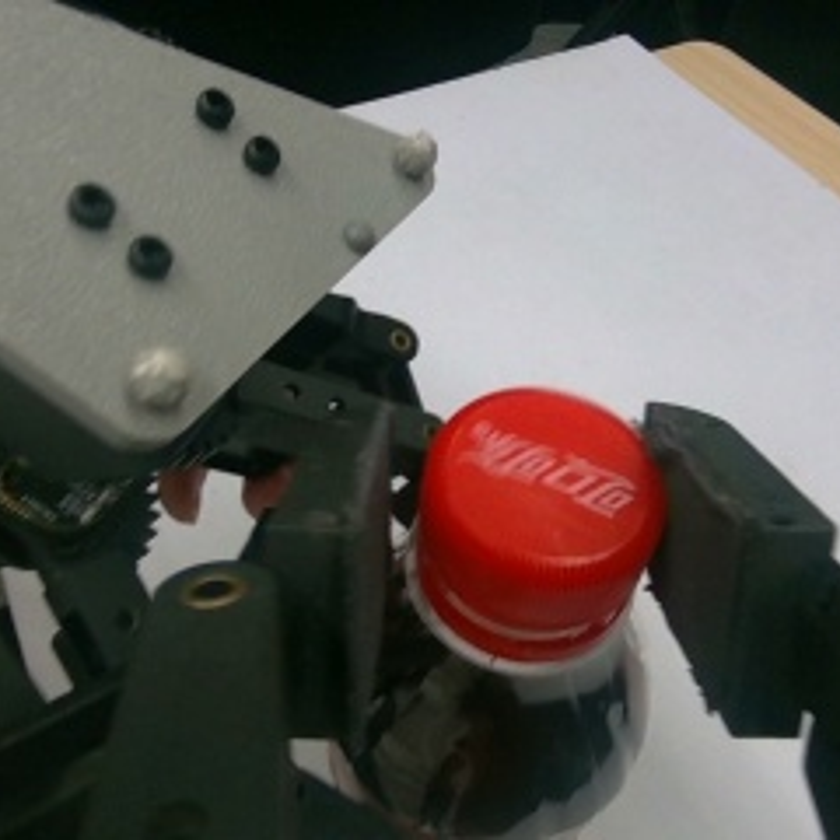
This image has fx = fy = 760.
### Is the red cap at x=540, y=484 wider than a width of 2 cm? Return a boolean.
True

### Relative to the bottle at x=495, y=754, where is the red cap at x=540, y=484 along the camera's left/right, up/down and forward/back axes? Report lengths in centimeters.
right by 0.6; up by 4.4; back by 1.3

